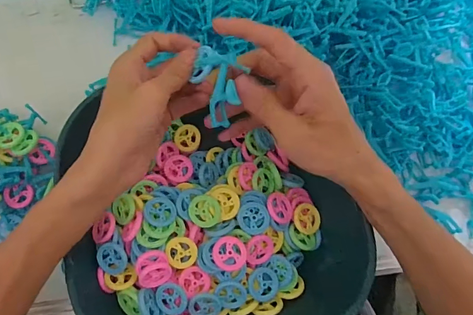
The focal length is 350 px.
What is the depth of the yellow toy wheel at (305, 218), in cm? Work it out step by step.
Edges: (306, 202), (306, 235)
Real size: about 3.1 cm
Size in the image = 235 - 202 = 33 px
Distance = focal length * real size / size in the image = 350 * 3.1 / 33 = 32.9 cm
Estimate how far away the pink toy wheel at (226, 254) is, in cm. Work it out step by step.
Edges: (228, 235), (229, 272)
Real size: about 3.2 cm
Size in the image = sqrt((229 - 228)^2 + (272 - 235)^2) = 37 px
Distance = focal length * real size / size in the image = 350 * 3.2 / 37 = 30.3 cm
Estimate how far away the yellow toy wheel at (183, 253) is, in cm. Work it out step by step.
Edges: (181, 236), (181, 270)
Real size: about 3.0 cm
Size in the image = 270 - 236 = 34 px
Distance = focal length * real size / size in the image = 350 * 3.0 / 34 = 30.9 cm
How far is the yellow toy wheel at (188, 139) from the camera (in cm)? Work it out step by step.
Edges: (188, 124), (188, 154)
Real size: about 3.3 cm
Size in the image = 154 - 124 = 30 px
Distance = focal length * real size / size in the image = 350 * 3.3 / 30 = 38.5 cm
